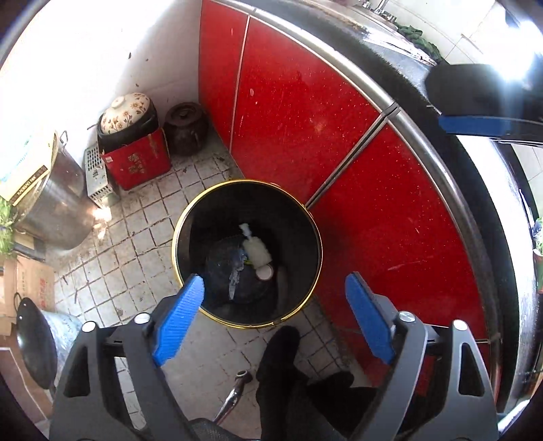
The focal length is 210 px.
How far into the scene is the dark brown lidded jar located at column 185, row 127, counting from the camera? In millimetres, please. 744 mm
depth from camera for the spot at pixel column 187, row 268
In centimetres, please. 33.4 cm
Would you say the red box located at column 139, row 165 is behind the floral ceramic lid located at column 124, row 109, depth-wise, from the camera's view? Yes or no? yes
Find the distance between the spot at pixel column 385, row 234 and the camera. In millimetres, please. 306 mm
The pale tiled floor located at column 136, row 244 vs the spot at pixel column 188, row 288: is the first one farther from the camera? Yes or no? yes
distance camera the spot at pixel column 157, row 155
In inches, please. 28.6 in
